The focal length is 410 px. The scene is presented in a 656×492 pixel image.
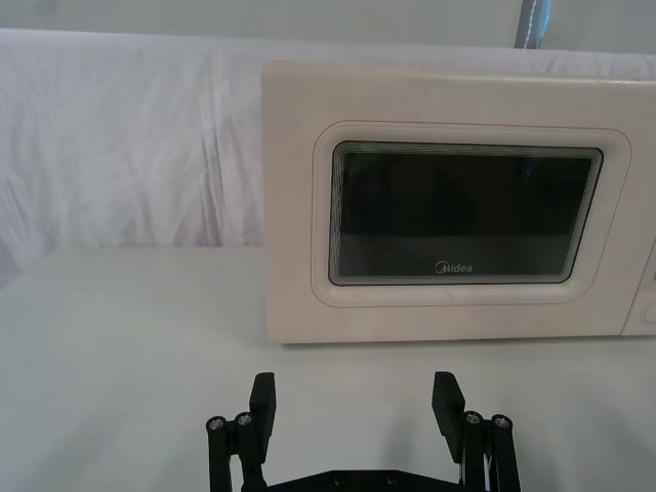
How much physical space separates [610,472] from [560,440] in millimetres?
34

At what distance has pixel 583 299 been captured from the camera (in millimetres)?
390

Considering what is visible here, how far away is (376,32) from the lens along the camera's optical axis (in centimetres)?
84.7

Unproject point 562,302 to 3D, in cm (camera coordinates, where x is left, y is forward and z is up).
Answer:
(-22.3, 38.9, -5.4)

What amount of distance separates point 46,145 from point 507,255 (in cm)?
66.0

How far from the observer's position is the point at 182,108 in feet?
2.012

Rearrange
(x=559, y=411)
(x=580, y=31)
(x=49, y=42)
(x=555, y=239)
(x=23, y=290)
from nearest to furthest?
(x=559, y=411) < (x=555, y=239) < (x=23, y=290) < (x=49, y=42) < (x=580, y=31)

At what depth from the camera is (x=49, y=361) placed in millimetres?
379

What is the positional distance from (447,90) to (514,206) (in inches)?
4.72

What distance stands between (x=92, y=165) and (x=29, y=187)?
106mm

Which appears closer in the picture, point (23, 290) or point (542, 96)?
point (542, 96)

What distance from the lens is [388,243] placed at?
353mm

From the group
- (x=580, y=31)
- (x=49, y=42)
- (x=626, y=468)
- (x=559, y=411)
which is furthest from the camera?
(x=580, y=31)

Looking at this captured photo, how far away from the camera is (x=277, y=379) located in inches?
14.27

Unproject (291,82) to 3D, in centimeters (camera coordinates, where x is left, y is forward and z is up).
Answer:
(2.8, 28.6, 11.6)

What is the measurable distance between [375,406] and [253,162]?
447 mm

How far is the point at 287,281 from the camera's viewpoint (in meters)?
0.352

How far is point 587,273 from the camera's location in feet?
1.248

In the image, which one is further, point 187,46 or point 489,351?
point 187,46

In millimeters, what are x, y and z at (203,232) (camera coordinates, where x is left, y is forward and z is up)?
(215, 686, 25)

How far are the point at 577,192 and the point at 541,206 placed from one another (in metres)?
0.033

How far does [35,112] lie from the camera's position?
23.35 inches

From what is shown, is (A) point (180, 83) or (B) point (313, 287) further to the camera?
(A) point (180, 83)
